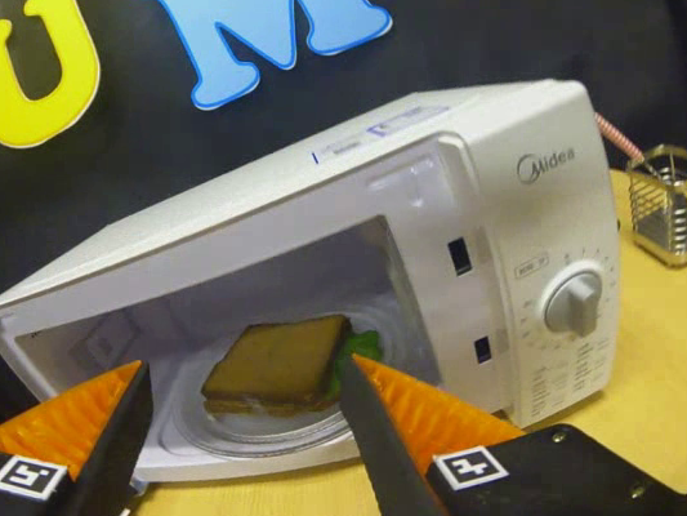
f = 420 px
Q1. From where this photo was taken, how far away is the sandwich located at 277,361?
1) 148 cm
2) 34 cm
3) 71 cm
A1. 2)

Q2. How far into the scene is the white microwave located at 503,172, counting from the camera?
1) 17 cm
2) 9 cm
3) 5 cm
A2. 1)

Q3. Which is closer: the spot at pixel 62,110, the spot at pixel 154,354?
1) the spot at pixel 154,354
2) the spot at pixel 62,110
A3. 1)

Q4. distance from camera to the spot at pixel 463,138?
1) 17 cm
2) 64 cm
3) 33 cm
A4. 1)

Q5. Please give distance of the sandwich located at 277,361 from the white microwave located at 503,172.
1) 85 cm
2) 46 cm
3) 25 cm
4) 14 cm
A5. 3)

